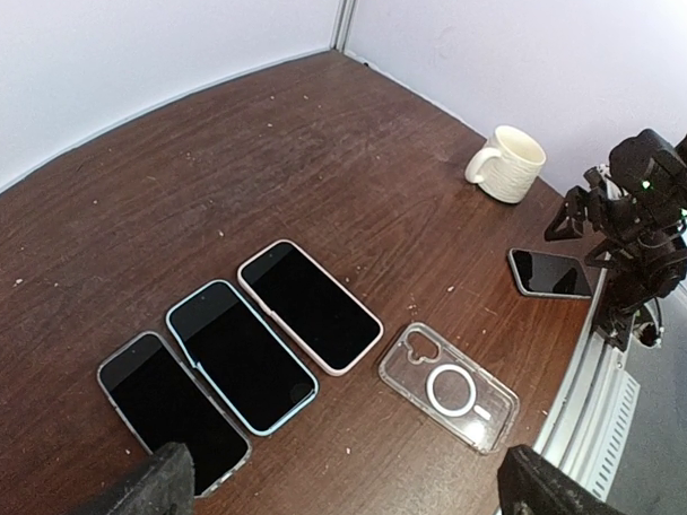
In order to align with the case at (437, 384), should the arm translate left or right? right
left or right to line up w/ the black phone at (228, 342)? left
Tell me whether the jaws would still fall short of the case at (437, 384) once pushed 0.1m along their axis. yes
